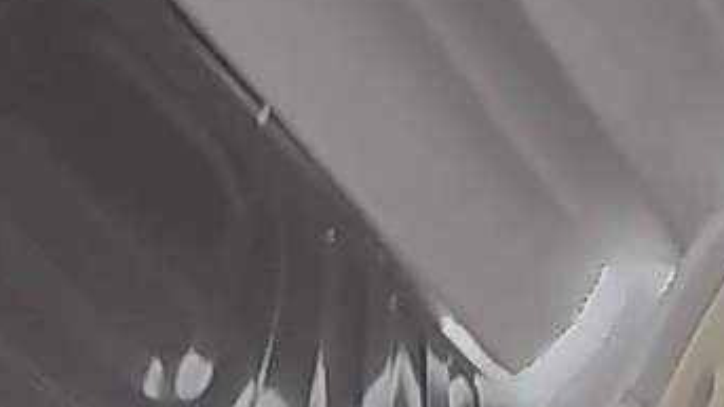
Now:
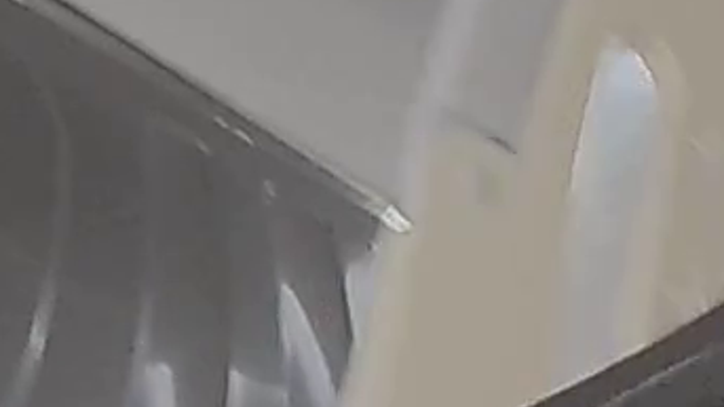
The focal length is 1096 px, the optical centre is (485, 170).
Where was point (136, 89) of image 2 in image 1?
[325, 209]
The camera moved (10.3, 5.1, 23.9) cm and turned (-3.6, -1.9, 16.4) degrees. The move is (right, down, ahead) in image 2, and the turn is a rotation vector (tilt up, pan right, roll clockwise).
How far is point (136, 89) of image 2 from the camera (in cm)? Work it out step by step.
In image 1: (325, 209)
Lens distortion: too large to triangulate
Depth: about 58.4 cm
